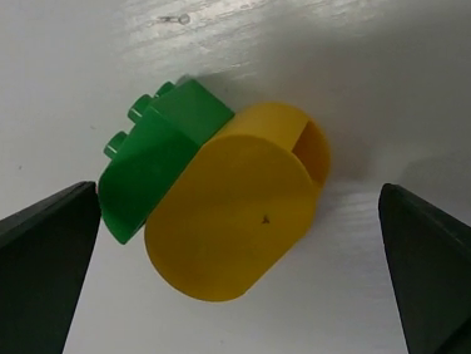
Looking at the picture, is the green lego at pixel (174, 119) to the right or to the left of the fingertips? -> Left.
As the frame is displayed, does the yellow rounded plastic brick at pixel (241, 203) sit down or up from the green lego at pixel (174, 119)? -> Down.
